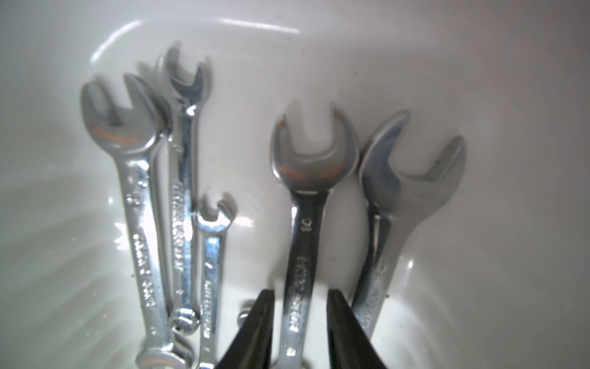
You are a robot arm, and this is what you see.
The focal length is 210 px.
1. Which is farther out, pixel column 333, row 287 or pixel column 420, row 25?
Pixel column 333, row 287
2. Is pixel column 494, row 105 at less than 0.1 m from the camera? True or false?
True
3. How far is pixel column 239, row 213 to pixel column 91, row 265? No need to be exact.
0.07 m
4. Range to pixel column 344, row 228? No need to be exact.
0.09 m
